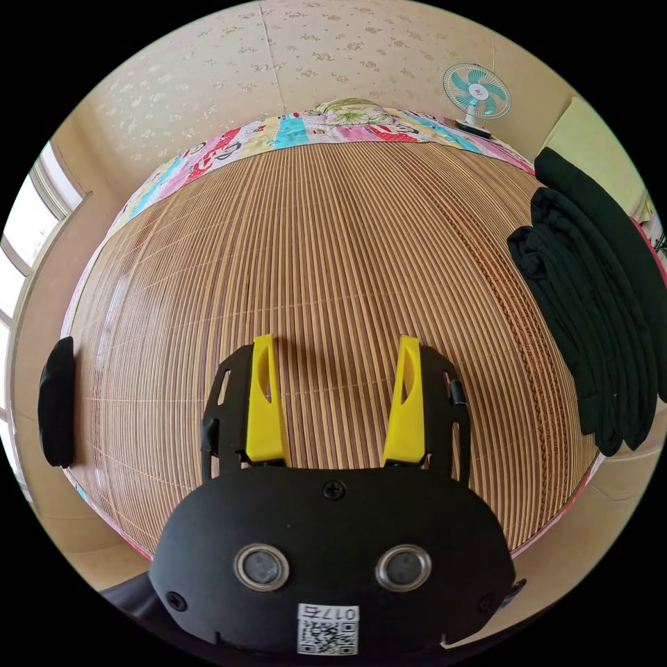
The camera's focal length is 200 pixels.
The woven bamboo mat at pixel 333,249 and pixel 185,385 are 8.3 inches apart.
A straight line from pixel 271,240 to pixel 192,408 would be 8.0 inches long.
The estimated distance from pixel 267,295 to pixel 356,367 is 4.4 inches.
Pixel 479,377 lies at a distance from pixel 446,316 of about 2.6 inches.
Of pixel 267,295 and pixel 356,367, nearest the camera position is pixel 356,367.
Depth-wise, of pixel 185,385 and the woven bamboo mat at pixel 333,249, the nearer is pixel 185,385.
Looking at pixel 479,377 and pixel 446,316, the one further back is pixel 446,316.
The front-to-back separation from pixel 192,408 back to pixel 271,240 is 2.4 inches.
